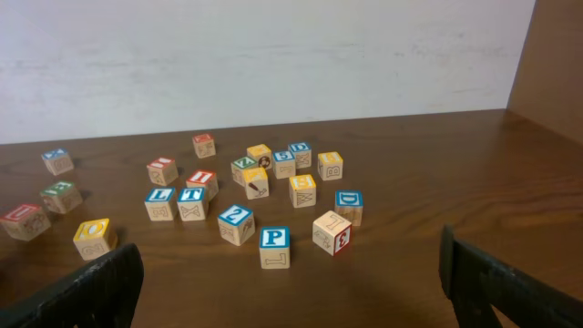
> Which side edge, right or left, would the red-faced cube at pixel <25, 222> leave the frame through if it took the shortest horizontal path out?
Left.
> Which side of the red-faced cube at pixel <25, 222>, left or right as the camera sees it, would you poke so that it slides closer to the yellow-faced cube at pixel <302, 183>?
Left.
